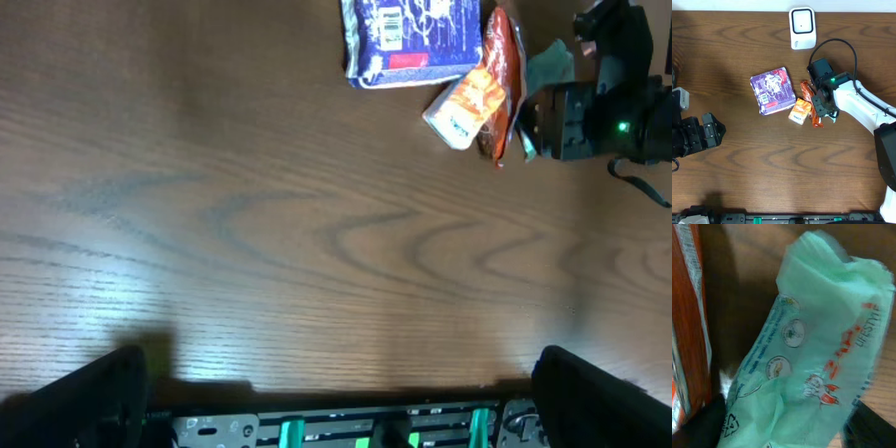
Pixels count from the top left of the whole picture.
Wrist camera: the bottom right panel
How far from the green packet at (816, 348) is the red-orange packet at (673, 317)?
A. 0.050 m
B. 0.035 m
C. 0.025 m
A
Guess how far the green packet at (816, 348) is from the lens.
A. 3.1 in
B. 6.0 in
A
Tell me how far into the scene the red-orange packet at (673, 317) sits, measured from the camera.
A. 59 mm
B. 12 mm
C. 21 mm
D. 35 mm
A
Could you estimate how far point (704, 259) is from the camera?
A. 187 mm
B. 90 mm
B
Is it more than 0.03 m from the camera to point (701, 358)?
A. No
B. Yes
B
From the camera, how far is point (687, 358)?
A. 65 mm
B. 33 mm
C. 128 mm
A
